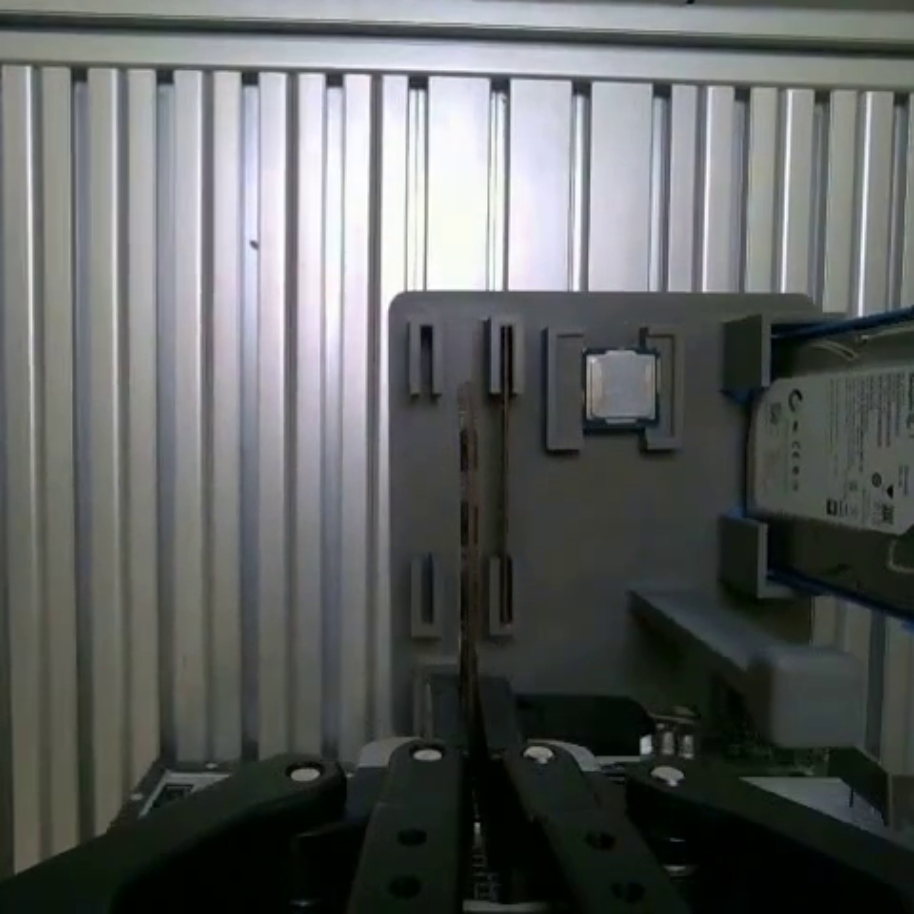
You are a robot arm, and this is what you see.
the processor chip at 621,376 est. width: 3.4 centimeters
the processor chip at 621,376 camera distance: 34.5 centimeters
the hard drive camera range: 26.3 centimeters
